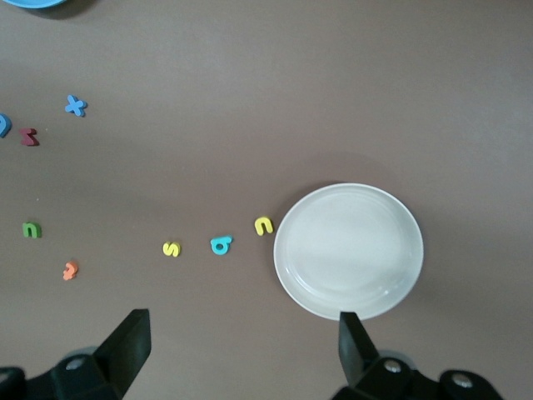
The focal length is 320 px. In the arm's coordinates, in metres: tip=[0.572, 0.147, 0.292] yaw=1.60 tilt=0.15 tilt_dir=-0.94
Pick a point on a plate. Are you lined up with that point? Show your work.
Plate: pixel (348, 245)
Where the gripper would land: (285, 200)
Gap right in the image ~ 0.088 m
Gap up in the image ~ -0.063 m
Image right, in the arm's axes = (cos(yaw), sin(yaw)) = (cos(1.60), sin(1.60)) = (-0.029, 1.000)
Image up, in the arm's axes = (-sin(yaw), cos(yaw)) = (-1.000, -0.029)
Move = gap right * image right + gap up * image up = 0.088 * (-0.029, 1.000) + (-0.063) * (-1.000, -0.029) = (0.060, 0.090) m
Target = tip + move = (0.572, 0.147) + (0.060, 0.090) = (0.632, 0.237) m
Length of the move = sqrt(0.060**2 + 0.090**2) = 0.108 m
Lined up (within 0.02 m)? 0.108 >= 0.02, so no
